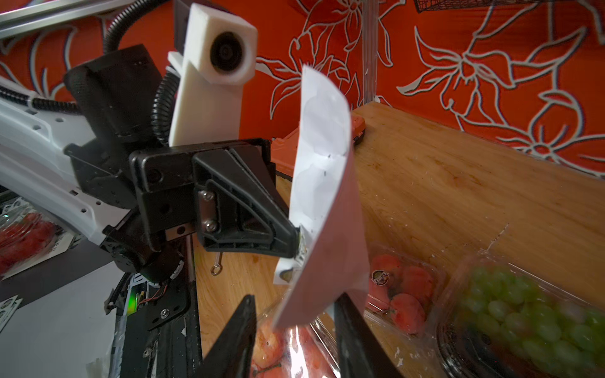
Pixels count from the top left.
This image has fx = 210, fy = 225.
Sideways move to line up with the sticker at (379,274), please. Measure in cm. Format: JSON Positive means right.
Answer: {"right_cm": 11.4}
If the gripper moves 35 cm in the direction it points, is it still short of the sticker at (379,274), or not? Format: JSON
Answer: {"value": false}
